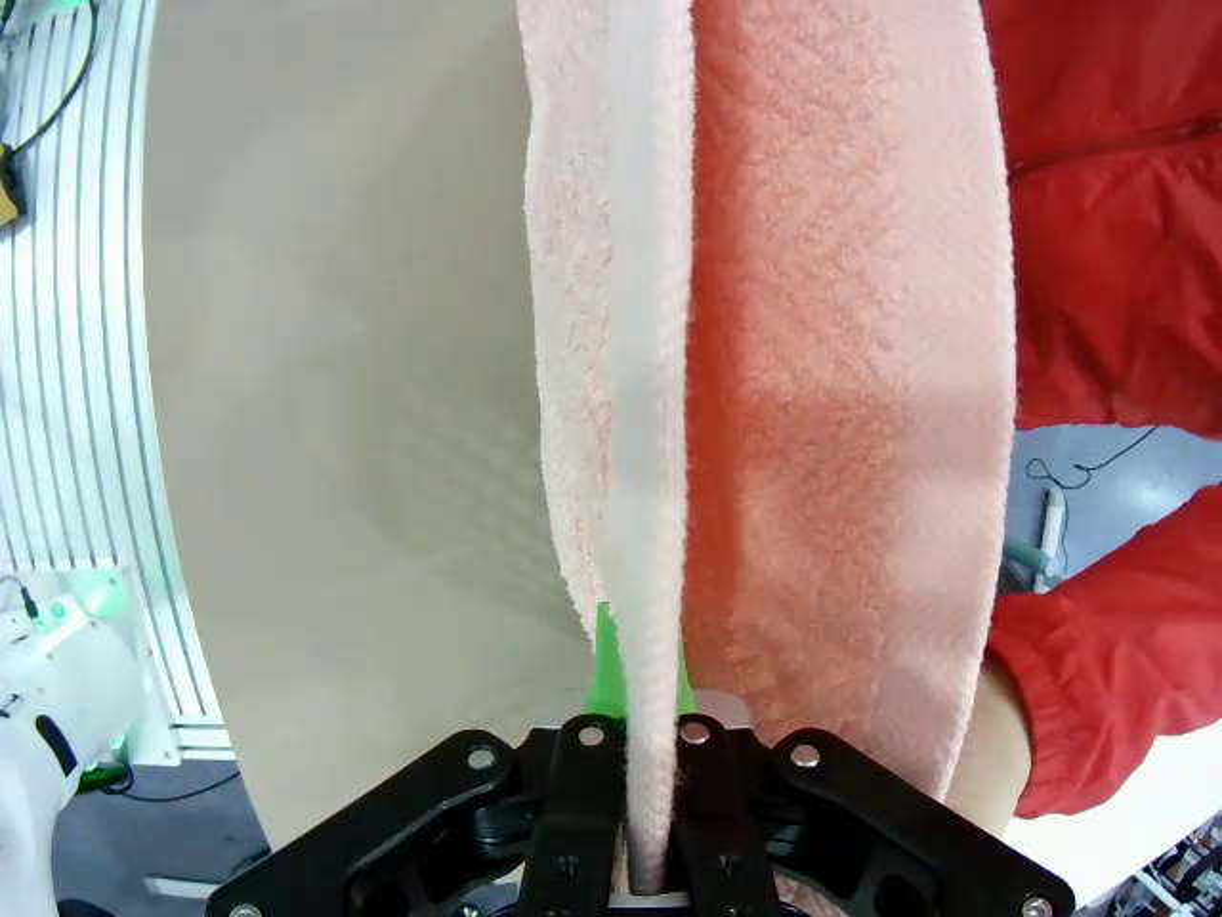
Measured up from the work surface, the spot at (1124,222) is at 20.8 centimeters.
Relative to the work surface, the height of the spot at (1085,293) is 17.5 centimeters.
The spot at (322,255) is 0.0 centimeters above the work surface.
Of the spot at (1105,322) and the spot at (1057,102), the spot at (1105,322) is higher.
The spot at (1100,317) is 18.2 centimeters above the work surface.
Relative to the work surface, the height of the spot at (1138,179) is 22.1 centimeters.
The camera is 48.8 centimeters above the work surface.
